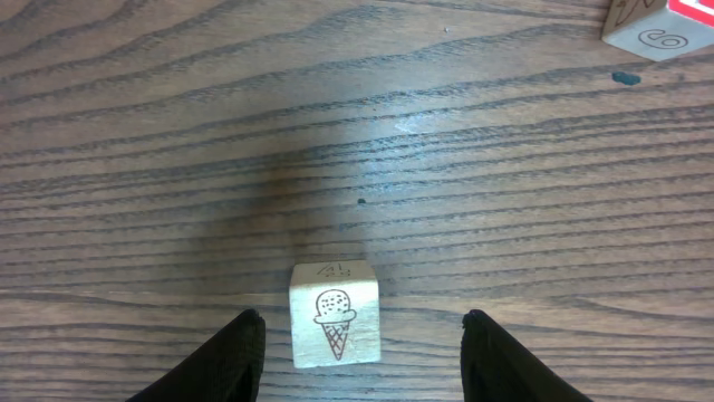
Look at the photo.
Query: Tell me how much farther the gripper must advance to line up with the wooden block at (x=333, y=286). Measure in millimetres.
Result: roughly 26 mm
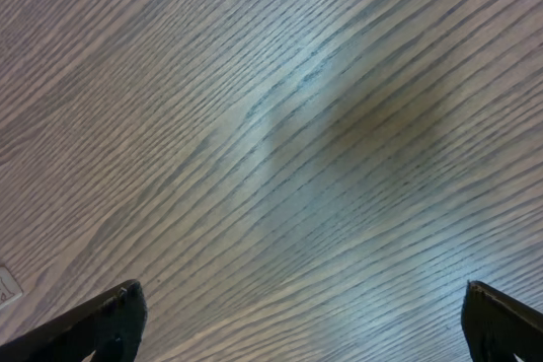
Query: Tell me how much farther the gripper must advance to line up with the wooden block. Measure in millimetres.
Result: roughly 135 mm
